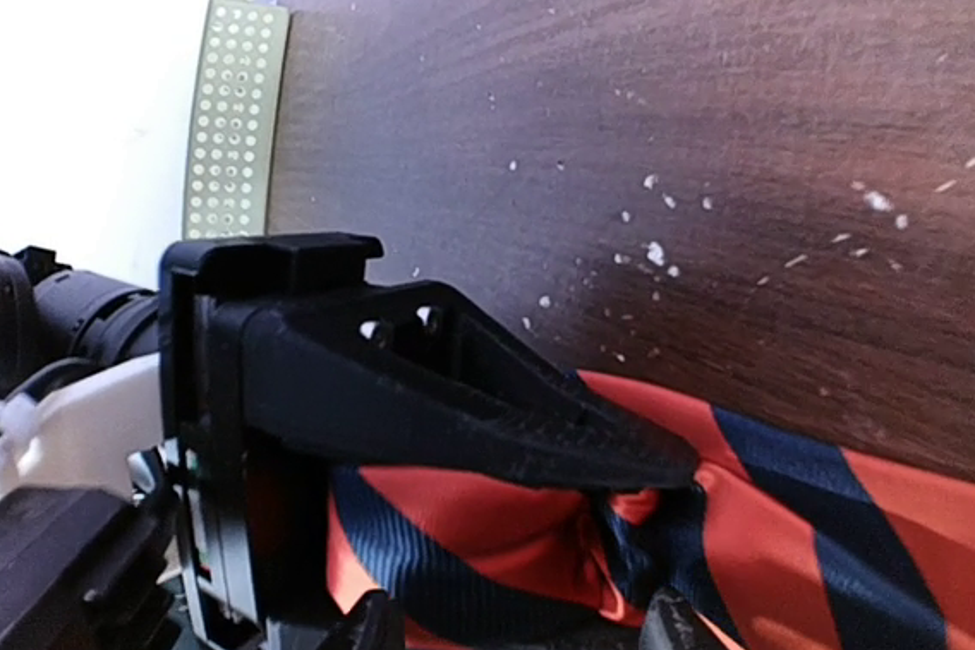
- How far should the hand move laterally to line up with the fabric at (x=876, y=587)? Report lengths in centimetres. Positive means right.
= 5.6
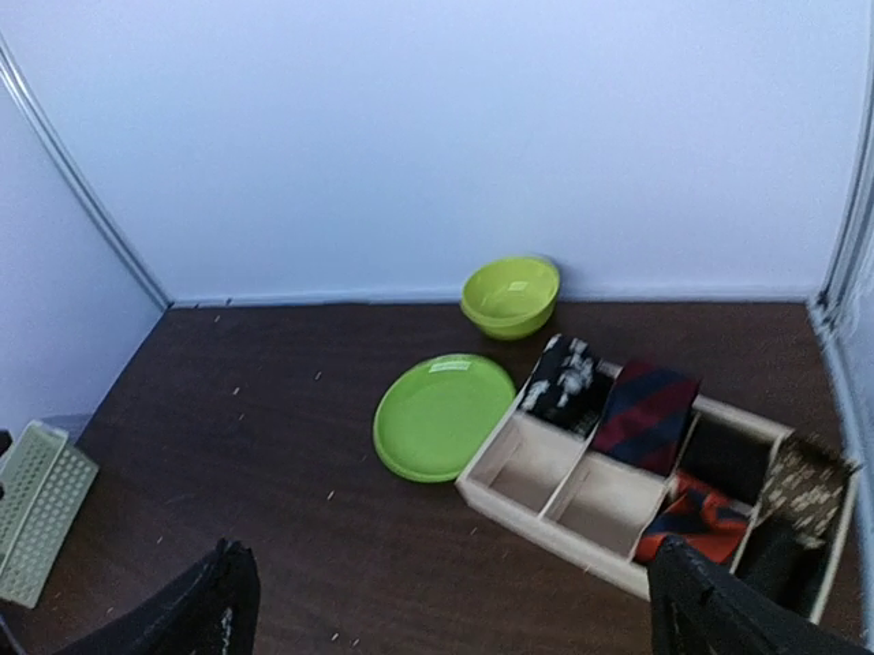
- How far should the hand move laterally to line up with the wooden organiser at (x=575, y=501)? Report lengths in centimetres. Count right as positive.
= 11.7
